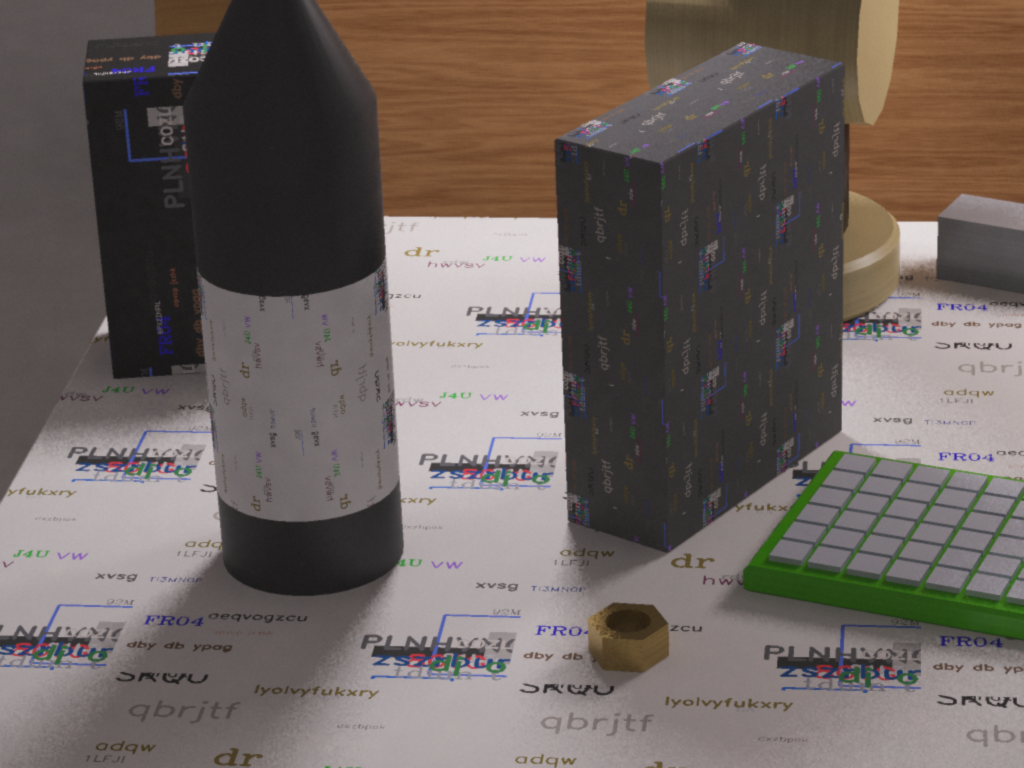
**How far do you reckon the box @ <701, 291> is from the nut @ <628, 637>?
A: 38 cm B: 18 cm**
B

**Which is closer to the camera if you compare the nut @ <628, 637> and the spot at pixel <143, 272>?
A: the nut @ <628, 637> B: the spot at pixel <143, 272>**
A

**Need to know if the spot at pixel <94, 22> is further from the camera than the box @ <701, 291>.
A: No B: Yes**
B

**How far away does the spot at pixel <231, 622> sit from the point where this was shot?
A: 145 cm B: 221 cm**
A

**What is the depth value of the spot at pixel <663, 463>?
A: 148 cm B: 248 cm**
A

